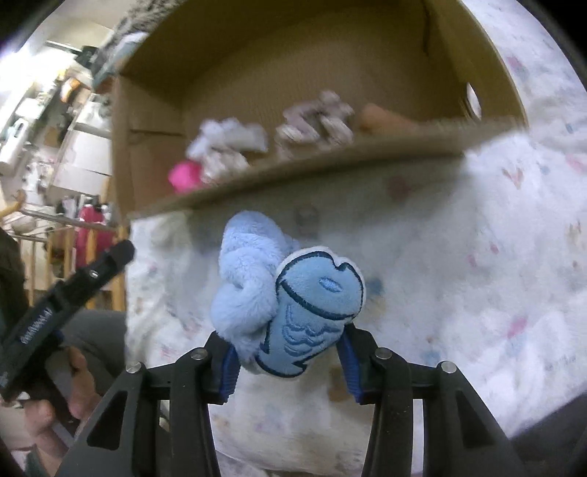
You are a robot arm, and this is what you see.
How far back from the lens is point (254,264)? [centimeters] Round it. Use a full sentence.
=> From where the picture was taken, point (254,264) is about 10 cm away.
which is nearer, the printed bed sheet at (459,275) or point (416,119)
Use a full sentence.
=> For the printed bed sheet at (459,275) versus point (416,119), closer to the camera is the printed bed sheet at (459,275).
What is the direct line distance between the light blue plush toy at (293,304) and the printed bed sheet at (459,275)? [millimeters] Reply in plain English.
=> Straight-line distance, the light blue plush toy at (293,304) to the printed bed sheet at (459,275): 97 mm.
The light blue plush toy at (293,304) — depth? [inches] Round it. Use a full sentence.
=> The range from the camera to the light blue plush toy at (293,304) is 4 in.
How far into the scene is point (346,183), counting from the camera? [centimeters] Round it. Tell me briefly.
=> In camera coordinates, point (346,183) has a depth of 15 cm.
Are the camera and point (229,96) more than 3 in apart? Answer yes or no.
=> Yes.
